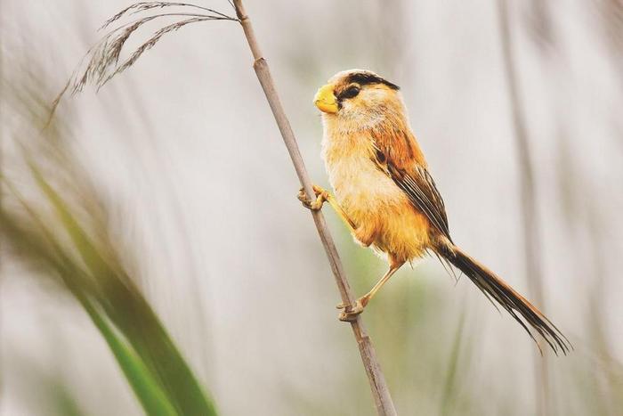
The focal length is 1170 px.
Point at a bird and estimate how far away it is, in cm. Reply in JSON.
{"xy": [397, 192], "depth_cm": 57.7}
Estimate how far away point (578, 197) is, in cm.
69.0
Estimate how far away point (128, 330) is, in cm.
38.4
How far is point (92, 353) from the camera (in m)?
0.657
